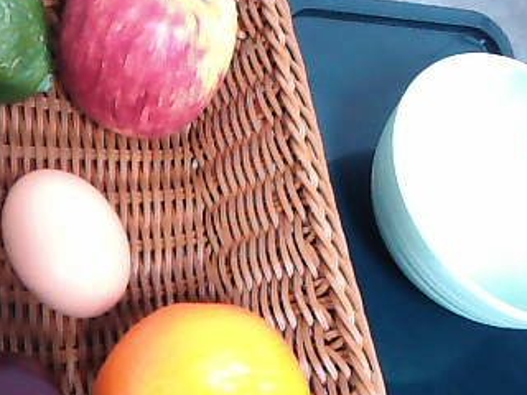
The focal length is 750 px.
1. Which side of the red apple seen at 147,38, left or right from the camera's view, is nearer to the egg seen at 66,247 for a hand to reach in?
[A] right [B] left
[B]
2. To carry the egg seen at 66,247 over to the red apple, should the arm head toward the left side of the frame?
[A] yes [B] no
[B]
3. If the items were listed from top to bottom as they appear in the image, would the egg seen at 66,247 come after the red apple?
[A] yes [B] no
[A]
